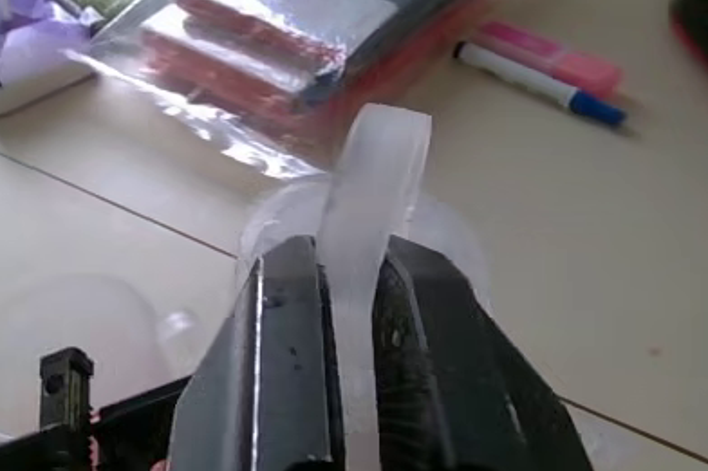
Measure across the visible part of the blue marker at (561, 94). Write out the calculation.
Actual span ≈ 11.7 cm
Edge pixels: (460, 47), (620, 122)
Apparent span = √((620 − 460)² + (122 − 47)²) = 177 px
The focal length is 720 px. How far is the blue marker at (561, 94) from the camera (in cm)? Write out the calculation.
Distance from the camera = focal length × actual span / apparent span = 720 × 11.7 / 177 = 47.6 cm
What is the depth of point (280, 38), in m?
0.45
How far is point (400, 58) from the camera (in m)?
0.47
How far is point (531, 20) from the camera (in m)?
0.51
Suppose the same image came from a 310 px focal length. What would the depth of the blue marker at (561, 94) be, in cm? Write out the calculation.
Distance from the camera = focal length × actual span / apparent span = 310 × 11.7 / 177 = 20.5 cm
